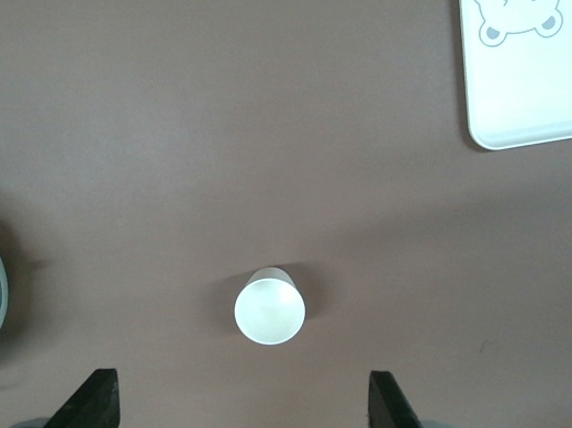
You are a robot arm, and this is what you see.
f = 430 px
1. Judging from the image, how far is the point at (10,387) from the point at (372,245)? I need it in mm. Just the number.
530
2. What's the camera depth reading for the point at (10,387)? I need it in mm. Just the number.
560
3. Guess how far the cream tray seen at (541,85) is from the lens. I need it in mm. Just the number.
508
